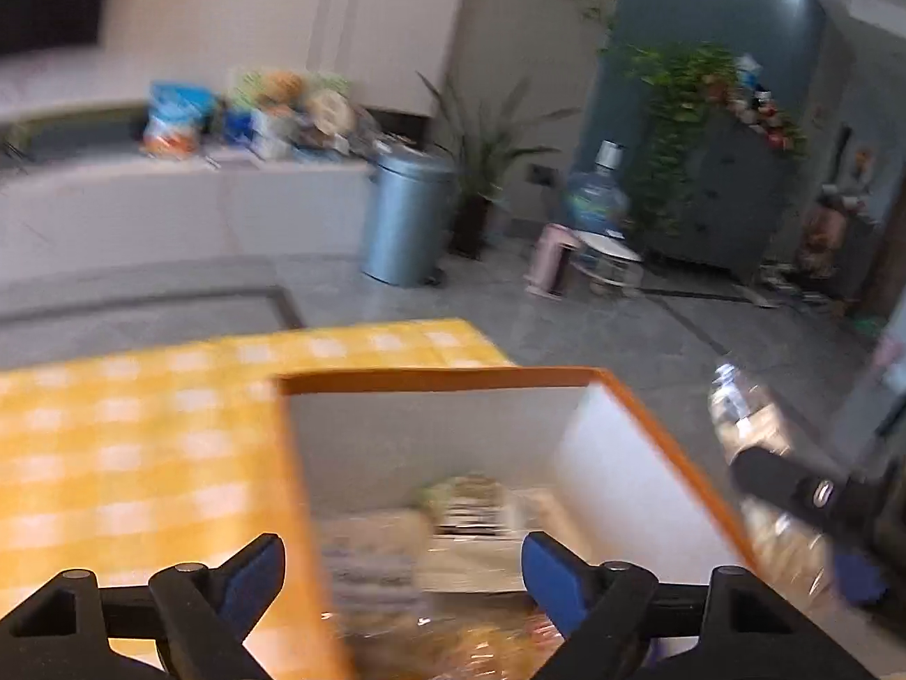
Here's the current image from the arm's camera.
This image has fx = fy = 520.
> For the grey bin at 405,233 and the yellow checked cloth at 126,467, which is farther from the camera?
The grey bin is deeper.
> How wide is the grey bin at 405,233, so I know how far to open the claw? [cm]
Best guess: 22.9 cm.
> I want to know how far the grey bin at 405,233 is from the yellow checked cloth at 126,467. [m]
Straight line: 1.306 m.
